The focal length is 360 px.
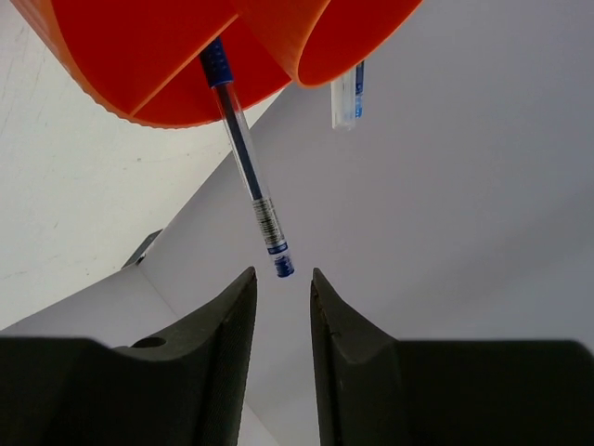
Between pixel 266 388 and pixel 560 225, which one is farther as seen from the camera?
pixel 266 388

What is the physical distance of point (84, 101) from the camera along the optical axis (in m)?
0.23

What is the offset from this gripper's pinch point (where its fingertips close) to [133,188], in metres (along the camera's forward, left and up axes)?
(0.238, 0.169, 0.060)

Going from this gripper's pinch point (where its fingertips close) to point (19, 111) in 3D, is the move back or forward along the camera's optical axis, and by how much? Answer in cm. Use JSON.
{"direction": "forward", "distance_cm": 4.9}

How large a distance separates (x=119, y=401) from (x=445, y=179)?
44.8 cm

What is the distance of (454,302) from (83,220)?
45.5 centimetres

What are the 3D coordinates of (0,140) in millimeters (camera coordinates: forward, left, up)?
(207, 171, 51)

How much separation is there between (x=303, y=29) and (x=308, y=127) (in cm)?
41.5

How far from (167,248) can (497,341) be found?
2.242 feet

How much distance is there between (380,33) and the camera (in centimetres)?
12.2

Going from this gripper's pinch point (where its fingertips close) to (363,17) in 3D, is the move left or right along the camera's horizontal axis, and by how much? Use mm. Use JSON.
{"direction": "right", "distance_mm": 29}

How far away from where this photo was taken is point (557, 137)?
14.93 inches

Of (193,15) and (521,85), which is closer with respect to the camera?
(193,15)

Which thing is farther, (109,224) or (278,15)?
(109,224)

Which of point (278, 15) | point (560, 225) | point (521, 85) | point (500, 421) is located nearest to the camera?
point (500, 421)

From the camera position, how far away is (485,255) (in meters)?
0.45

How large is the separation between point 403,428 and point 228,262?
0.59 meters

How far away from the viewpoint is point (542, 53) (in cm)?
36.2

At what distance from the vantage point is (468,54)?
1.271 ft

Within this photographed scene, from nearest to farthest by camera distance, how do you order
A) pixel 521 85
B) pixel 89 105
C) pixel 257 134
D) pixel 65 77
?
pixel 65 77, pixel 89 105, pixel 521 85, pixel 257 134

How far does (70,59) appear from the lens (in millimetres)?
75

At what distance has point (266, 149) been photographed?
52.0cm

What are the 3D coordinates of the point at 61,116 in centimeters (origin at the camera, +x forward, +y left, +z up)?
(22.4, 14.7, 7.0)

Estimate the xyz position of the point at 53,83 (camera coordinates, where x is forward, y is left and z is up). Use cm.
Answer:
(19.8, 13.4, 8.0)

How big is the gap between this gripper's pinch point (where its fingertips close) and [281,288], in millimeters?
448

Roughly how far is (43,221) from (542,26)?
19.87 inches

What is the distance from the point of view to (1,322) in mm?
446
